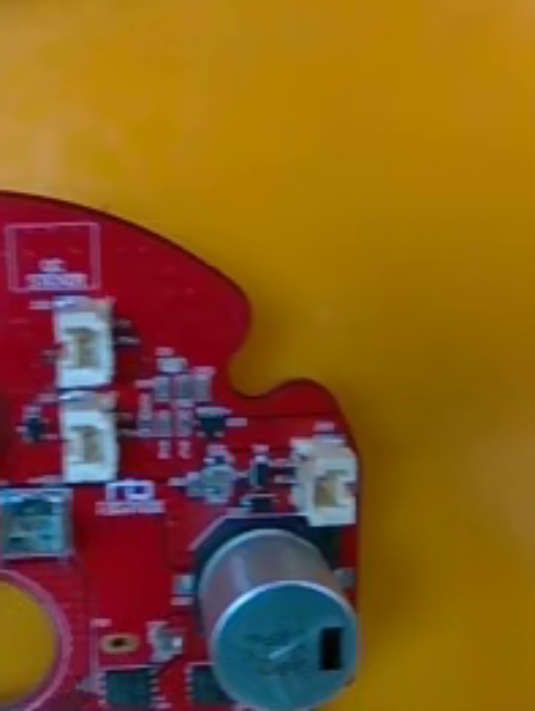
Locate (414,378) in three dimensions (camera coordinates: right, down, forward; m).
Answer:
(0.018, 0.003, 0.136)

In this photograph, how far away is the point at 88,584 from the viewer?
12.3 centimetres

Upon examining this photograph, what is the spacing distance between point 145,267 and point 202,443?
2.1 cm

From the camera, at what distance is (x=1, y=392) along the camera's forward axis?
11.6cm

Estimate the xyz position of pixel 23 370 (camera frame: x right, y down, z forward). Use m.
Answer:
(-0.027, 0.002, 0.116)

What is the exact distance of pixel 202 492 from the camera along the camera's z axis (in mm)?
122

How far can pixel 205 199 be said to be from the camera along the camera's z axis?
0.427 ft

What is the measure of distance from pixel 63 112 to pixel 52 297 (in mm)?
25

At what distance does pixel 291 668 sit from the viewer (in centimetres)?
11.2

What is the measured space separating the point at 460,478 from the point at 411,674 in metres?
0.026

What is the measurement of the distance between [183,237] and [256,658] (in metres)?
0.050

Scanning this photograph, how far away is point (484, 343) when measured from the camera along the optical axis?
5.41 inches

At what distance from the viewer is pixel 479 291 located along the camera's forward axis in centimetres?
13.7

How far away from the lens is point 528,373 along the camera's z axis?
5.46 inches

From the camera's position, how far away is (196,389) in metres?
0.119

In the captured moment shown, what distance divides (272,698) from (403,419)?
40 millimetres

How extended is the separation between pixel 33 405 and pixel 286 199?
0.040m

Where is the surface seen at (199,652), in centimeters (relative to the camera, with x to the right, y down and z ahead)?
(-0.8, 3.6, 12.8)
